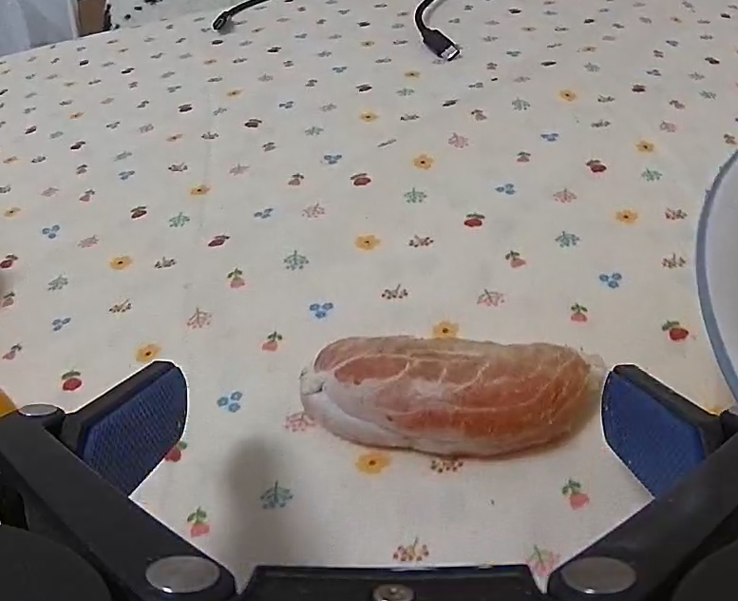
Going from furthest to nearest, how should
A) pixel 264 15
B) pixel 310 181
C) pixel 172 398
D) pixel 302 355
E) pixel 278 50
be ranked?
1. pixel 264 15
2. pixel 278 50
3. pixel 310 181
4. pixel 302 355
5. pixel 172 398

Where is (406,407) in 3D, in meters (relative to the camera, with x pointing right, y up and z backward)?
(0.009, -0.025, -0.162)

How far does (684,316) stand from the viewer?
0.196 metres

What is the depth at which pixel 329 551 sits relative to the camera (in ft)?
0.517

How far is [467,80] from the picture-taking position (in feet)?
1.060

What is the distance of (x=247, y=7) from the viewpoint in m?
0.443

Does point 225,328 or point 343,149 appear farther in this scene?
point 343,149

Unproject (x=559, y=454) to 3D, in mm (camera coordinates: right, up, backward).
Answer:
(47, -39, -170)

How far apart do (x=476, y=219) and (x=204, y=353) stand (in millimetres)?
102

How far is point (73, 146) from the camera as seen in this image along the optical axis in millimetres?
320

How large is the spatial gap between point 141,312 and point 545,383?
132 mm

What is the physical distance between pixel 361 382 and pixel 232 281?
0.082 meters

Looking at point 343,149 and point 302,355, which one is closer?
point 302,355

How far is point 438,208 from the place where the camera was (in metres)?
0.249

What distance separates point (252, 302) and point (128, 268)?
0.175 ft

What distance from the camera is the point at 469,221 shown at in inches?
9.54

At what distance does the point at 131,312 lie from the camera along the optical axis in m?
0.226

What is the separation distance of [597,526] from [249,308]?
0.123m

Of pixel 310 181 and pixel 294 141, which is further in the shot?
pixel 294 141

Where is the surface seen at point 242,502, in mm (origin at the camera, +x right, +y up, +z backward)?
(-31, -51, -170)

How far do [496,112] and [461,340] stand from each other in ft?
0.457

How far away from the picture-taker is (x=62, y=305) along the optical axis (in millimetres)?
232

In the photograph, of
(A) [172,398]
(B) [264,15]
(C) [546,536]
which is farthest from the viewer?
(B) [264,15]
